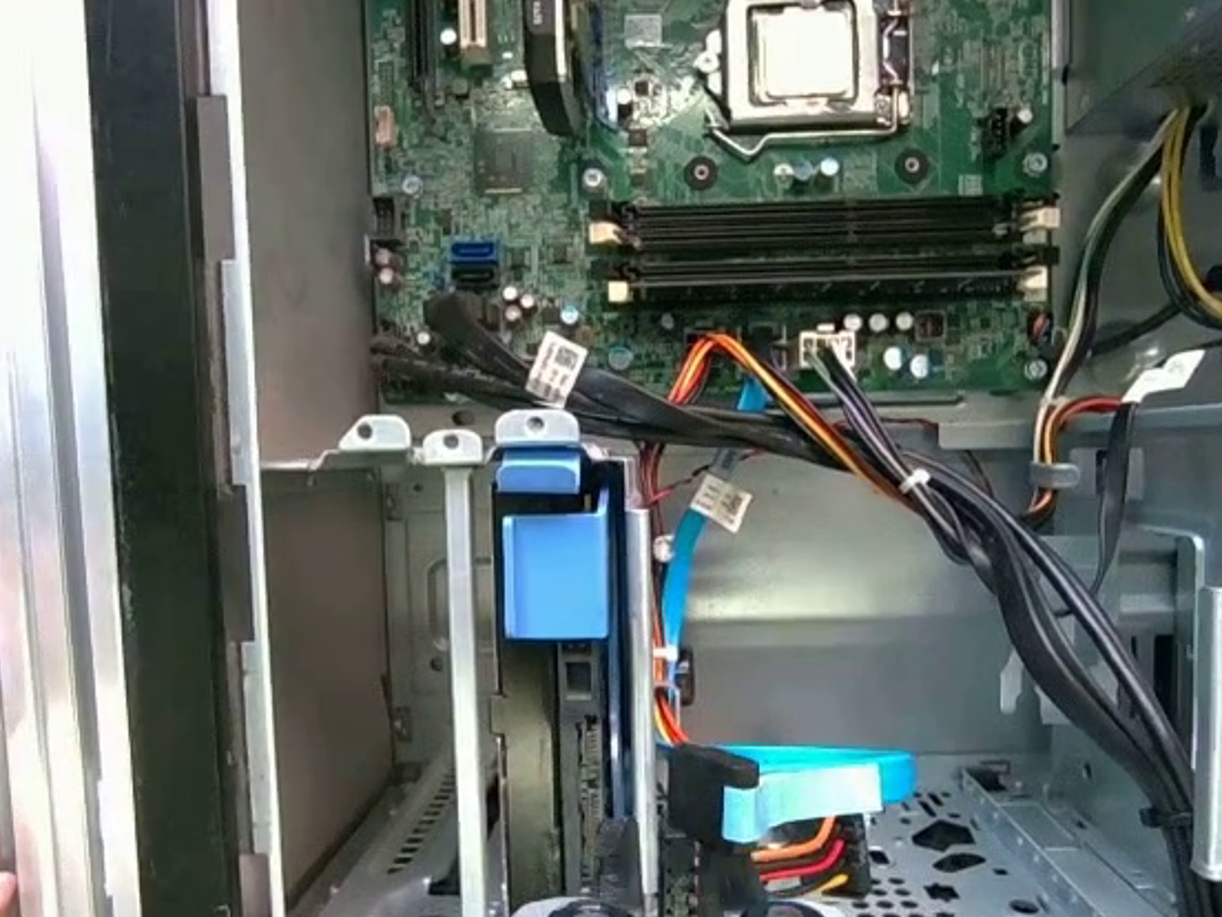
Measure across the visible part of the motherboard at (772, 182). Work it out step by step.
Actual size ≈ 24.6 cm
Edges: (370, 182), (1054, 182)
Size in the image = 1054 − 370 = 684 px
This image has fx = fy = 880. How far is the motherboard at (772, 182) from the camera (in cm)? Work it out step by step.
Depth = focal length × actual size / size in the image = 880 × 24.6 / 684 = 31.6 cm
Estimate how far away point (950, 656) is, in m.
0.339
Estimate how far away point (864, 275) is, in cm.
28.3
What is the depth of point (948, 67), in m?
0.308
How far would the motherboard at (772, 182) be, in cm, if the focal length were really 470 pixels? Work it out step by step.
Depth = focal length × actual size / size in the image = 470 × 24.6 / 684 = 16.9 cm
